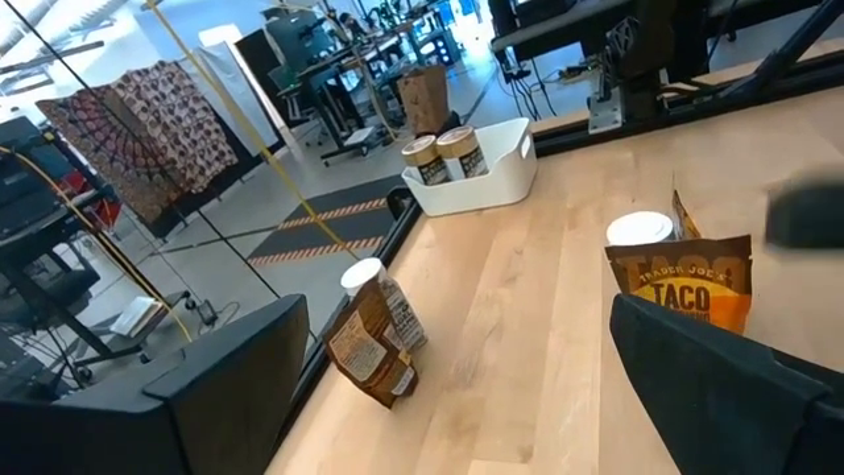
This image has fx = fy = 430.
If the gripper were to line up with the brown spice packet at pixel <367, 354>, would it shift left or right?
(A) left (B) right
A
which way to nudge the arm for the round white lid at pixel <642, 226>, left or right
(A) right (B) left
A
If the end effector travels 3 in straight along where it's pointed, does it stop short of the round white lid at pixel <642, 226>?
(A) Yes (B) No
A
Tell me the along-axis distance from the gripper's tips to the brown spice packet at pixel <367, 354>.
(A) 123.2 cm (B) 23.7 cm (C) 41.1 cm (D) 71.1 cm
B
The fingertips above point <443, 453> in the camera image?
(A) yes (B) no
A
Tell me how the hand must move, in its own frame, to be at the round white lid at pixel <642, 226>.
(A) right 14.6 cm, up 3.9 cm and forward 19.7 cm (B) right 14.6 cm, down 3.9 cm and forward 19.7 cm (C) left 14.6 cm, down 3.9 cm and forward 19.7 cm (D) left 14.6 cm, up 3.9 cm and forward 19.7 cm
B
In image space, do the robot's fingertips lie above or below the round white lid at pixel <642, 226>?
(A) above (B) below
B
